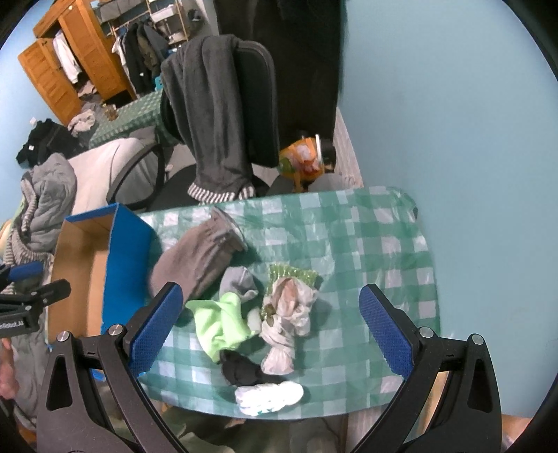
Can you tell me whether the spot at <196, 263> or the office chair at pixel <251, 105> is closer to the camera?
Answer:
spot at <196, 263>
What distance is the spot at <383, 384> from the camera at? Measure in cm.
Answer:
23.1
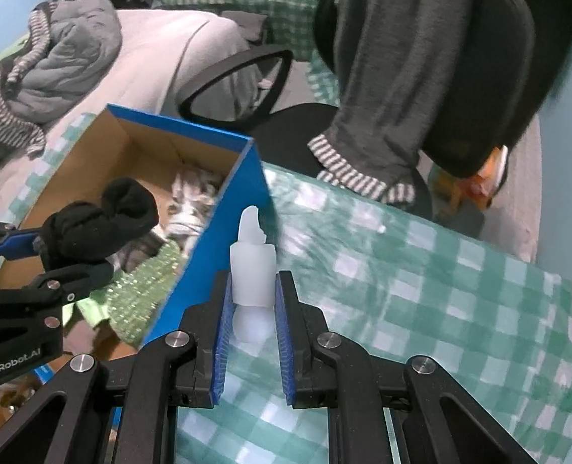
Can you tell me whether the box at pixel <215, 240> or the white folded cloth at pixel <250, 270> is closer to the camera?
Answer:
white folded cloth
What distance is the green checked tablecloth at pixel <441, 305> from the camera at? Measure in cm.
Answer:
30.4
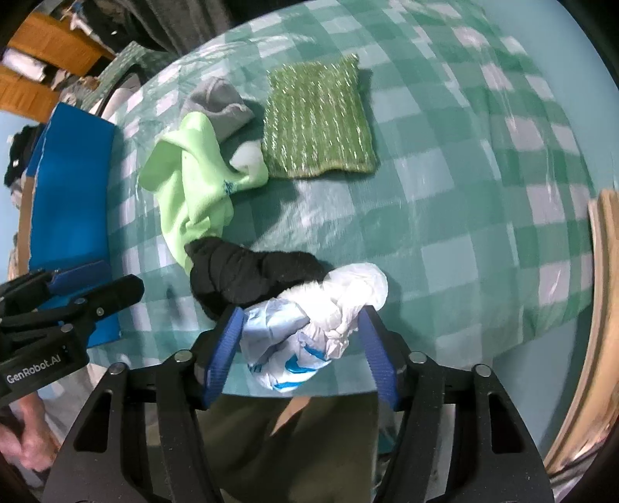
Can you tell me whether the black sock at pixel <247, 274> or the white plastic bag at pixel <309, 329> is closer to the camera?
Answer:
white plastic bag
What distance is the spot at <423, 74> from the camera at? Measure in cm.
Answer:
13.2
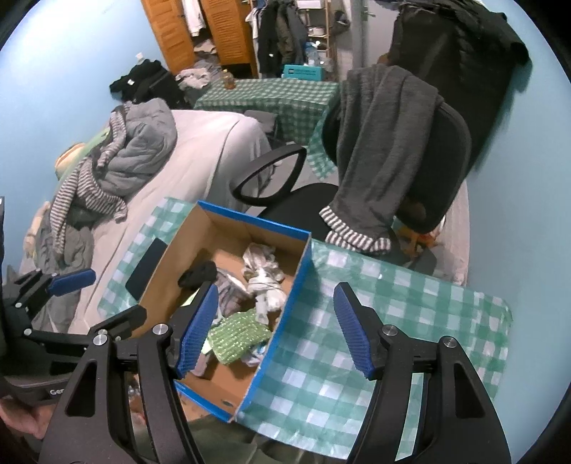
Can you tell me whether the spot at <400, 238> or the spot at <425, 171> is closer to the camera?
Answer:
spot at <425, 171>
What distance is the spot at <295, 348> from the camera at? Measure in cm.
Answer:
34.3
